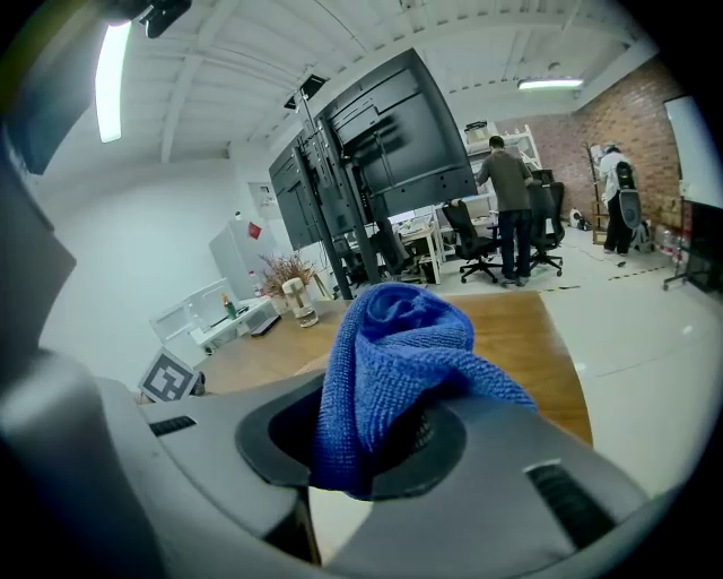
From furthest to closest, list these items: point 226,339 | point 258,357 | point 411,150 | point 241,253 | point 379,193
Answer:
point 241,253 → point 226,339 → point 379,193 → point 411,150 → point 258,357

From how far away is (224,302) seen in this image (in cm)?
87.9

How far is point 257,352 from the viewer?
484mm

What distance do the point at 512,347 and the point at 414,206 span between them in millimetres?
552

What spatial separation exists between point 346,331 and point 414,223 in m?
2.67

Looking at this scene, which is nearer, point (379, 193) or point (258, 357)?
point (258, 357)

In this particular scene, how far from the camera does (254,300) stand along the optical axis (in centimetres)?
120.6

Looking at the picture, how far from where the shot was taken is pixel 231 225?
4.434 feet

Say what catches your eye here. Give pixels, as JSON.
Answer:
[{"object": "blue cloth", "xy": [390, 339]}]

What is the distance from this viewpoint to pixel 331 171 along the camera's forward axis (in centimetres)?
66.5

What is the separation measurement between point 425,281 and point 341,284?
179.3 centimetres

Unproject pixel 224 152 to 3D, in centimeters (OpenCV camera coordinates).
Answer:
(-182.2, -183.2, 158.2)

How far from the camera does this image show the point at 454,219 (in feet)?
5.69

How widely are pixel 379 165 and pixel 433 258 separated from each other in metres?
1.69

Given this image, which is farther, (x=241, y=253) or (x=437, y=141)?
(x=241, y=253)

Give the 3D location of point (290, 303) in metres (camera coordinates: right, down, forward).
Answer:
(-0.216, 0.053, 0.522)

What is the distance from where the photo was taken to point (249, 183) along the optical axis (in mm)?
1865

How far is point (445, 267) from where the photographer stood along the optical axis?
2597mm
